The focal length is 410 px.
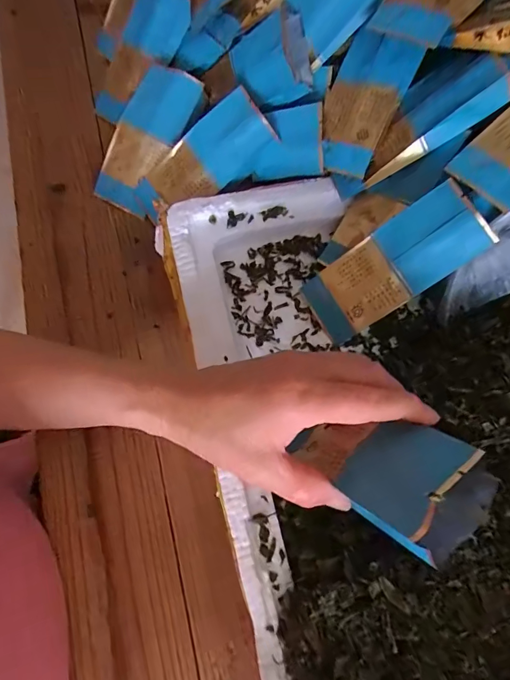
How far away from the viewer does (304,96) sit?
1.088 ft

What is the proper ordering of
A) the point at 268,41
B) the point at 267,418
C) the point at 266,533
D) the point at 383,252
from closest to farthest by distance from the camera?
the point at 267,418 → the point at 266,533 → the point at 383,252 → the point at 268,41

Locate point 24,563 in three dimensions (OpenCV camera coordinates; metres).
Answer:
(-0.149, 0.144, 0.265)

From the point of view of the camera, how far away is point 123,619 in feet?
0.894

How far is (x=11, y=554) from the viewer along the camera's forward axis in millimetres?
263

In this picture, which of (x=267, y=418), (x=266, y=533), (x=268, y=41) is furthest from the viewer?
(x=268, y=41)

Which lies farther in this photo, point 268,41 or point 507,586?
point 268,41

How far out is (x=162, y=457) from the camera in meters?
0.298

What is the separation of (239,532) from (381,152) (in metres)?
0.286

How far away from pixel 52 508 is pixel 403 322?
0.299 meters

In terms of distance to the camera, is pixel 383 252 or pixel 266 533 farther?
pixel 383 252

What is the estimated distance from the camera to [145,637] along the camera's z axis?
0.270m

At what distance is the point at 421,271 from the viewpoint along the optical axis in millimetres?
284

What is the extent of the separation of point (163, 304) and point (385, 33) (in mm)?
270

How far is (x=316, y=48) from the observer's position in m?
0.326

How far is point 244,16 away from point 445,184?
218 millimetres

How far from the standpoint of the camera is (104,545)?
28.5cm

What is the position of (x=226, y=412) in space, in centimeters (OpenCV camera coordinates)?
(-1.5, 3.8, 21.7)

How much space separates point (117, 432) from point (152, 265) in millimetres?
149

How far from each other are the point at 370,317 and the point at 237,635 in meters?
0.236

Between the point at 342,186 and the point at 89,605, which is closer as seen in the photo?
the point at 89,605

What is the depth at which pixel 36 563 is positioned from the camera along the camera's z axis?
270 millimetres

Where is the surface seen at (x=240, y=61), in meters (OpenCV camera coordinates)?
(-0.012, -0.225, 0.331)
